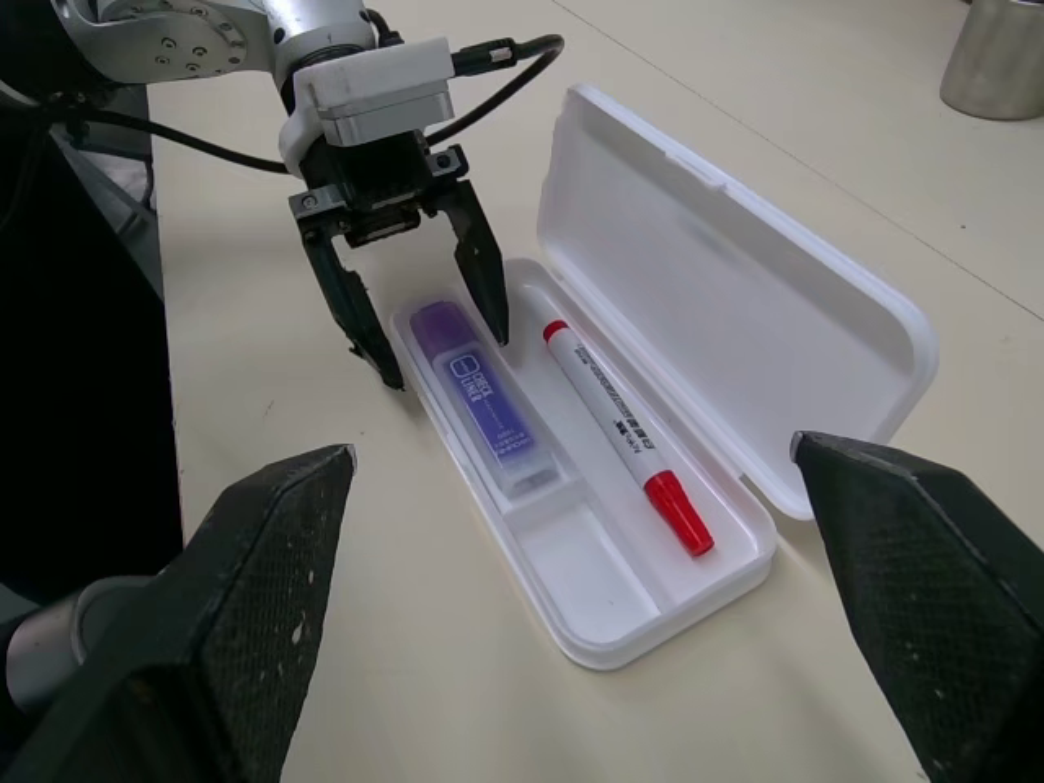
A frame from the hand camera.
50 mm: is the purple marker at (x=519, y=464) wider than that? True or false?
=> false
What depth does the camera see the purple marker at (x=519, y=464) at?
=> approx. 257 mm
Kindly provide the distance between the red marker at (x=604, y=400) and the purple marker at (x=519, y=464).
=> approx. 47 mm
